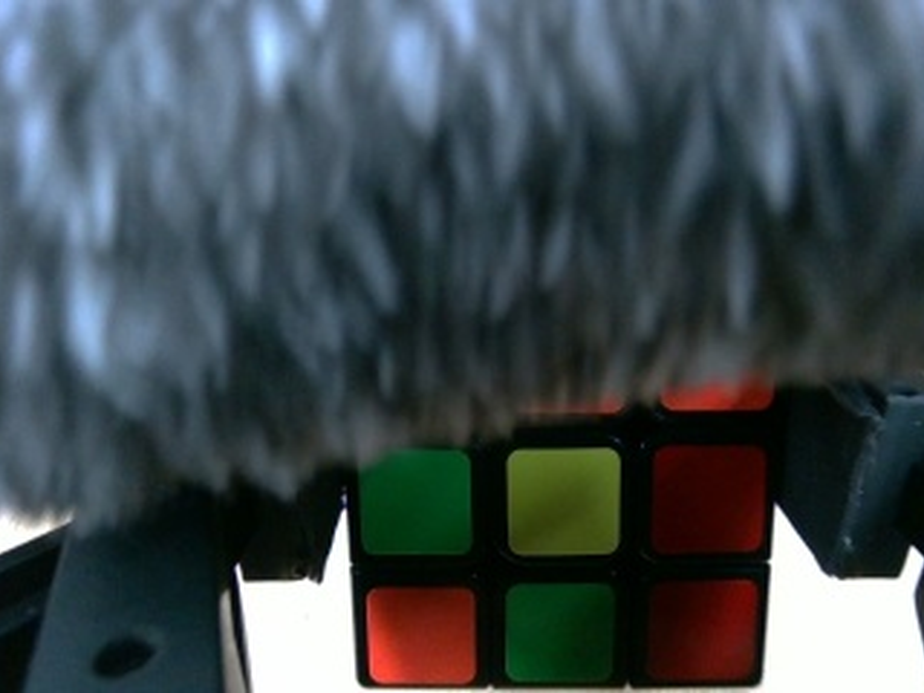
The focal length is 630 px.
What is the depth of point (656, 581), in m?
0.087
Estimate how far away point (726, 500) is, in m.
0.085
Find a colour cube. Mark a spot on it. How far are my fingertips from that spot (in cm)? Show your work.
Where the fingertips would meet: at (561, 358), depth ≈ 11.2 cm
Colour cube: at (561, 544), depth ≈ 8.5 cm
Ahead = object depth − fingertip depth = 8.5 − 11.2 = -2.7 cm
Right of the fingertips ≈ -0.2 cm
Down from the fingertips ≈ 2.5 cm
Straight-line distance = √(ahead² + right² + down²) = √((-2.7)² + (-0.2)² + 2.5²) = 3.7 cm
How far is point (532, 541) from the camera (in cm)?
8.5
